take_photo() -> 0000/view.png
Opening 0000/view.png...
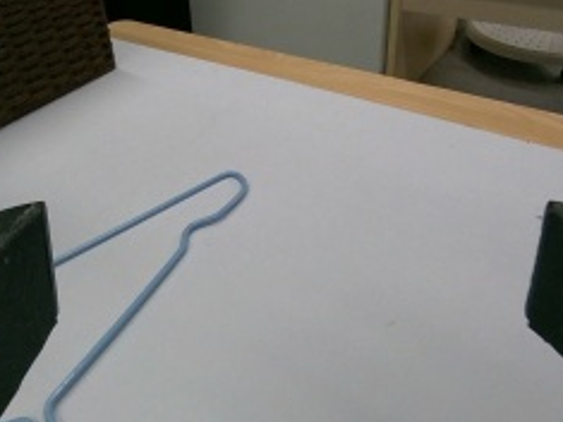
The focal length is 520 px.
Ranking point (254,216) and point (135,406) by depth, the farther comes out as point (254,216).
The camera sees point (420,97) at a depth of 51 cm.
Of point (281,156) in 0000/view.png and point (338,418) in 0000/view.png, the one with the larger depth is point (281,156) in 0000/view.png.
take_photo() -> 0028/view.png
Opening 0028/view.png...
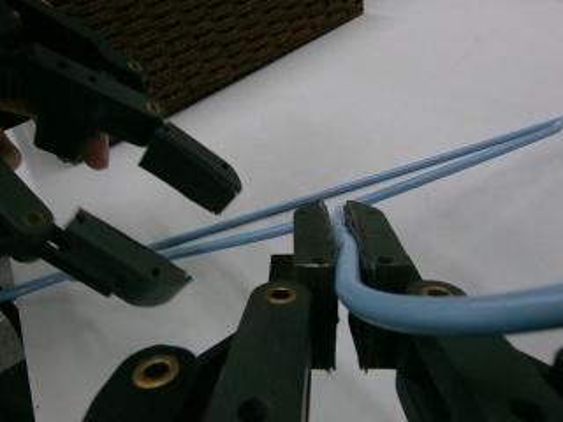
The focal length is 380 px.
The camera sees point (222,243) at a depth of 22 cm.
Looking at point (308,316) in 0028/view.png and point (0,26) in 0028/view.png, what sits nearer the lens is point (308,316) in 0028/view.png.
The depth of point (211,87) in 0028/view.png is 38 cm.
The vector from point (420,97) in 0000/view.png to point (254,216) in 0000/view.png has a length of 24 cm.
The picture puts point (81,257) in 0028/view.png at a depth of 13 cm.
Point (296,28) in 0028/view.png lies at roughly 41 cm from the camera.
